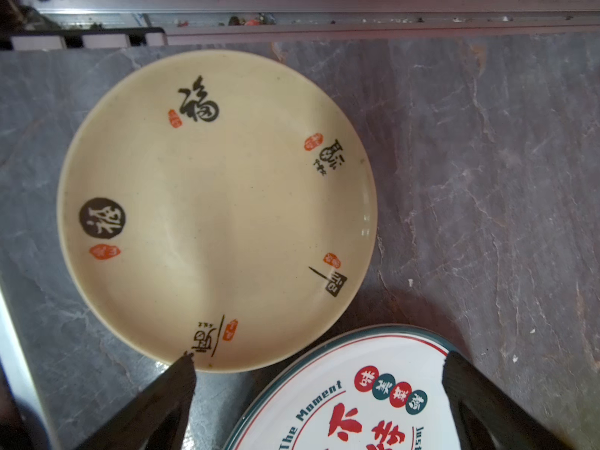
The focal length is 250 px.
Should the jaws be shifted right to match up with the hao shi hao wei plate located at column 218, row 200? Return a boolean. False
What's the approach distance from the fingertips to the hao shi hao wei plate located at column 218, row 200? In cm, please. Roughly 6.9 cm
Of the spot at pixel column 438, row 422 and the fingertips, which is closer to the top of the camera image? The fingertips
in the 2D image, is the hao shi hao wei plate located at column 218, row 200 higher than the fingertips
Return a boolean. True
